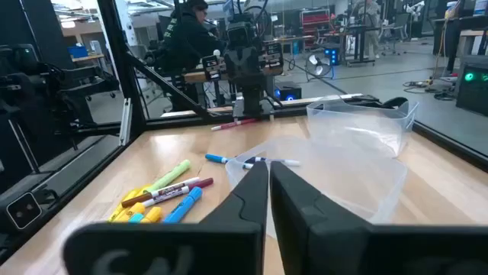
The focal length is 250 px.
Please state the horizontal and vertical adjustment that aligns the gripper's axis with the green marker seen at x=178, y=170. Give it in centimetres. 14.0 centimetres to the left and 18.2 centimetres down
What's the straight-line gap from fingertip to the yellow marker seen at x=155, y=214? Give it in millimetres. 307 millimetres
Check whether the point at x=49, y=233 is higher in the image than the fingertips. no
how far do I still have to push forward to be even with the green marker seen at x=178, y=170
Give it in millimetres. 341 millimetres
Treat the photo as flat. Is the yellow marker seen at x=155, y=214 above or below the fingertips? below
